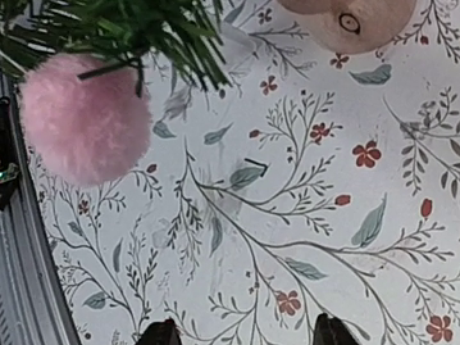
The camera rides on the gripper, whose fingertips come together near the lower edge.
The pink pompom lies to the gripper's left.
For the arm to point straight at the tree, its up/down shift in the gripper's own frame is 6 centimeters up.
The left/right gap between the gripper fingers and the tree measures 6 centimeters to the left.
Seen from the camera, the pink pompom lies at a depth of 14 centimeters.
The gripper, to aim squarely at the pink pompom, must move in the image up.
